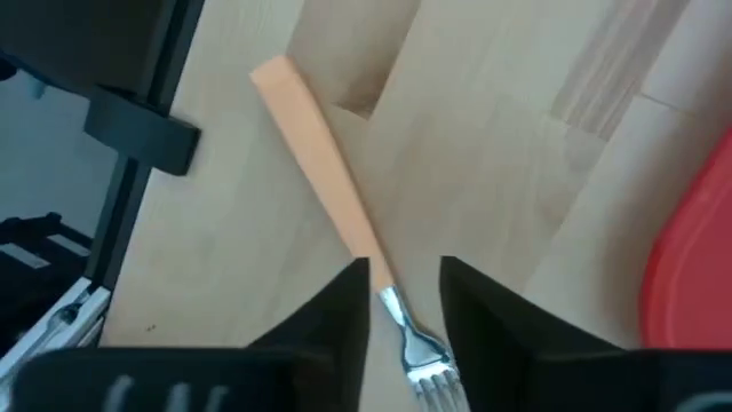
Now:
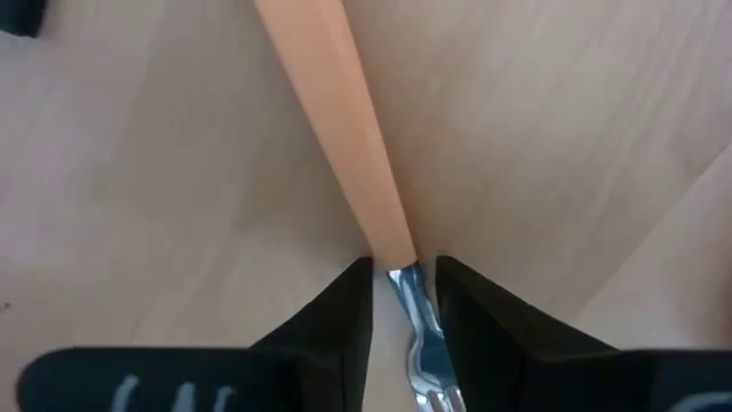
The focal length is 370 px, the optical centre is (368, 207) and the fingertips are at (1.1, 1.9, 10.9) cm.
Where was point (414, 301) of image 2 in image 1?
[400, 312]
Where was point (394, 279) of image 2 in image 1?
[380, 296]
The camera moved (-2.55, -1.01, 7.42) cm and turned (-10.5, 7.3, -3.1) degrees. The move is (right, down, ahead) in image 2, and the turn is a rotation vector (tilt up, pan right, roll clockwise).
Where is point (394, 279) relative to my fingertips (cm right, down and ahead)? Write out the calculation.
Match in image 1: (380, 296)
Lens distortion: small
Corrected for the turn = (380, 296) rotated by (10.5, -7.3, 3.1) degrees = (330, 226)
Parallax in x = 330 - 394 = -64 px
Pixels from centre = 330 - 368 = -38 px
Depth = (focal length * move right - pixels from centre * move ahead) / parallax = (370 * (-2.55) - (-38) * 7.42) / (-64) = (-943.5 - (-281.96)) / (-64) = -661.54 / (-64) = 10.3 cm
Right of the camera = (x - centre x) * depth / focal length = (394 - 368) * 10.3 / 370 = 0.7 cm
Down from the camera = (y - centre y) * depth / focal length = (279 - 207) * 10.3 / 370 = 2.0 cm
From the fingertips = (right, down, depth) - fingertips = (0.7, 2.0, 10.3) - (1.1, 1.9, 10.9) = (-0.4, 0.1, -0.6) cm
Between the fingers? yes
